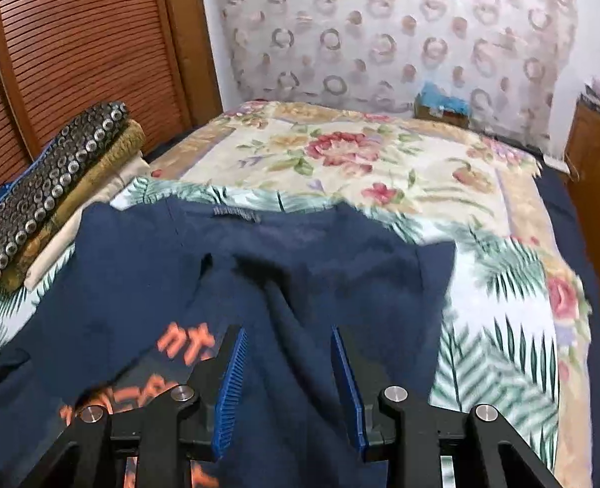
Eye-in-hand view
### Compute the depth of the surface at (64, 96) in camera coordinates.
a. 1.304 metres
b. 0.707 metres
b

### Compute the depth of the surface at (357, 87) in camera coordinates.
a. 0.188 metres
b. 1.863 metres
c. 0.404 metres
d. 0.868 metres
b

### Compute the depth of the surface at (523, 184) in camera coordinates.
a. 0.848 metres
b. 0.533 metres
a

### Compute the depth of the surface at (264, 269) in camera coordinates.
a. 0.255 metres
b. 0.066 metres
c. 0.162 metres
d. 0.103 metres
a

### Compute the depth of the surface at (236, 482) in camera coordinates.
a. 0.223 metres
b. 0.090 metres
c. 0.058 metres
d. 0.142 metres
d

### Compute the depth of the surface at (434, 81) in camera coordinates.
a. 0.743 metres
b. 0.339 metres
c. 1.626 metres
c

